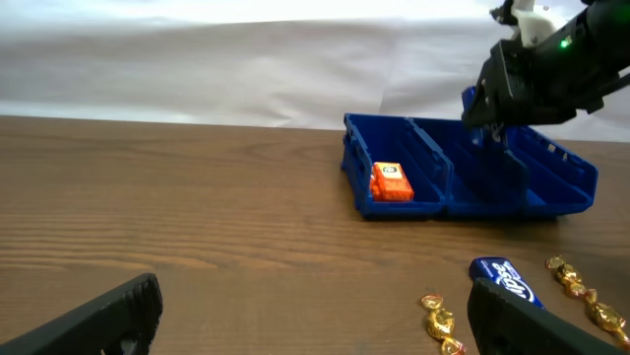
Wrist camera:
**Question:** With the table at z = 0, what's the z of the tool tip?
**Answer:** ~6.7 in

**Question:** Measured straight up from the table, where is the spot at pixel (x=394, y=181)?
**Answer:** ~1.9 in

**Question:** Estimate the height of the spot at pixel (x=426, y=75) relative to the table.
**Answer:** ~4.8 in

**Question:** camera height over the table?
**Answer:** ~9.9 in

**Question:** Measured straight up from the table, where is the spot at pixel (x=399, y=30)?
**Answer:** ~7.5 in

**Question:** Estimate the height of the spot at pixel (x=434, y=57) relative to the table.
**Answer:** ~6.0 in

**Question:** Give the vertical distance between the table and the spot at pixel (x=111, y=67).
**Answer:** ~3.7 in

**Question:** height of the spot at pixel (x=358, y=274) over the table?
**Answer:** ~0.0 in

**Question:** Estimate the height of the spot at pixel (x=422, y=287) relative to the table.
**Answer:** ~0.0 in

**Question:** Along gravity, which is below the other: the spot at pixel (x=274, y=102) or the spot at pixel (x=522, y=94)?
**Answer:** the spot at pixel (x=274, y=102)

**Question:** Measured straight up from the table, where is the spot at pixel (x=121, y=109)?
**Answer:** ~0.7 in

